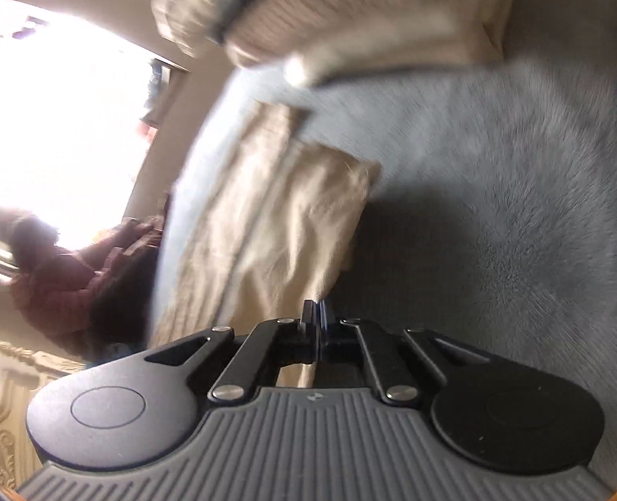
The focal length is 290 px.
the depth at the grey cover seen at x=507, y=231 in centimetres? Leave out the unit. 14.2
How far away does point x=417, y=323 sit from the point where this was shot in centimetres? Leave out the unit. 16.9
For this image, determine the depth of point x=365, y=244. Use centimetres. Leave out the unit. 22.7
i need the depth for point x=136, y=319
Use centimetres. Leave out the unit. 75.3
Where along the depth axis is point x=154, y=477, counting from the camera in centimetres? Leave out the unit. 3.3
Need depth of point x=148, y=436 from the camera. Use centimetres. Leave out the unit. 4.2
Is point x=243, y=470 less than 6 cm away from where the picture was taken? Yep
how far is it the grey cover seen at x=507, y=231 to point x=154, y=477
Use centimetres. Leave out the unit. 18.5
